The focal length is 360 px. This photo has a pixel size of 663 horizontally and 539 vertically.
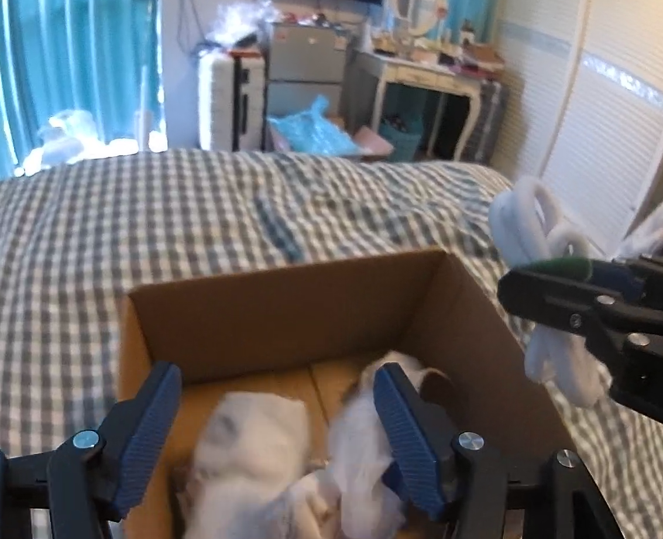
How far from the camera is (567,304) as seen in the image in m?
0.11

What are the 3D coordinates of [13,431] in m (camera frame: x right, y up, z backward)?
(-0.224, -0.119, -0.164)

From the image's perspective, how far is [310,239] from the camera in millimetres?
355

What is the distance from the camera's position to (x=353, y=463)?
0.14 metres

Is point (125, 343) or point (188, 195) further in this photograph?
point (188, 195)

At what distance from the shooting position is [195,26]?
4.961 feet

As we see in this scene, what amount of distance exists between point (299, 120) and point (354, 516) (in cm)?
157.5

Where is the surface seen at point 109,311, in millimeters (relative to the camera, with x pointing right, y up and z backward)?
(-184, -35, -259)

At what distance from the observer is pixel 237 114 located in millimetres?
1580

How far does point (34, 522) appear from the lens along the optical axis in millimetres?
129

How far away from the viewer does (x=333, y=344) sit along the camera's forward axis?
274mm

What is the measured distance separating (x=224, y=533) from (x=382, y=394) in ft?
0.33

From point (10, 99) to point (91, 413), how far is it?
2.12m

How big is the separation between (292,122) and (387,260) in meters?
1.43

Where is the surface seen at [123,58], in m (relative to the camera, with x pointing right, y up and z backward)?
(-1.102, 1.206, -1.516)

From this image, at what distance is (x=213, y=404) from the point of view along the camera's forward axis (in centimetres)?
23.8

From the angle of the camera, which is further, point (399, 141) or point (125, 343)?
point (399, 141)

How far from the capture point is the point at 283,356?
0.26 meters

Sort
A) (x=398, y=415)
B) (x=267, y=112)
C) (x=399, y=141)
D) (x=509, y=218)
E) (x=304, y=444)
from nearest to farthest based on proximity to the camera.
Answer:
1. (x=398, y=415)
2. (x=509, y=218)
3. (x=304, y=444)
4. (x=267, y=112)
5. (x=399, y=141)

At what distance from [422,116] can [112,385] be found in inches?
97.07

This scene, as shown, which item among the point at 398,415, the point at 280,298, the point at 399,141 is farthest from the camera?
the point at 399,141

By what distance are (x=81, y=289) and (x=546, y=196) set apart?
343 mm
